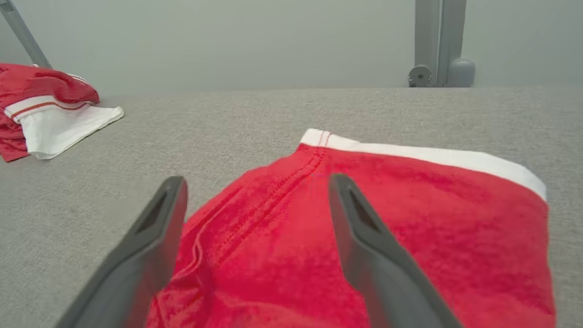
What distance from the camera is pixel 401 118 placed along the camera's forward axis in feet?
1.026

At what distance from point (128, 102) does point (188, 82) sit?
0.375 metres

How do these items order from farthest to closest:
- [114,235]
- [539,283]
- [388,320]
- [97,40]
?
1. [97,40]
2. [114,235]
3. [539,283]
4. [388,320]

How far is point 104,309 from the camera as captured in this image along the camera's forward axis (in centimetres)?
6.1

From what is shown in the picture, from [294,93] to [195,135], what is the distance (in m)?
0.123

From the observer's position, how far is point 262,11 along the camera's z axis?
0.664 meters

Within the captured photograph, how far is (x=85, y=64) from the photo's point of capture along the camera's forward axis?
2.949ft

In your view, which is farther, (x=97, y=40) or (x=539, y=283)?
(x=97, y=40)

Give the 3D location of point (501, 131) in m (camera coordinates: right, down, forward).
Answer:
(0.150, -0.024, 0.275)

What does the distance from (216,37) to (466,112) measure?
56.5 centimetres

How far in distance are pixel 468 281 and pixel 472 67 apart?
562 millimetres

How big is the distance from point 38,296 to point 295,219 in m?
0.194

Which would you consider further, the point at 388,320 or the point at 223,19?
the point at 223,19

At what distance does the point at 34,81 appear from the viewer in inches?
14.83

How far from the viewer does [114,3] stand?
0.744m

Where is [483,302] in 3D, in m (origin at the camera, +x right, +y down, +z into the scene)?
(0.078, 0.056, 0.155)

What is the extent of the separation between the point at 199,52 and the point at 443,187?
0.702 meters

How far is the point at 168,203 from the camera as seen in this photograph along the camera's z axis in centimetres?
9.0

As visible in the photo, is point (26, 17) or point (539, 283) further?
point (26, 17)

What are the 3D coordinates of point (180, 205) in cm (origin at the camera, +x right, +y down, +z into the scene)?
(-3.0, 1.1, 9.5)

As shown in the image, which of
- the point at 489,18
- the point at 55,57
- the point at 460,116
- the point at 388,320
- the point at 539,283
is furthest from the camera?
the point at 55,57

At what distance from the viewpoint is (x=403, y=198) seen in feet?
0.572

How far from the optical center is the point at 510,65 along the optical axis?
61.1 centimetres
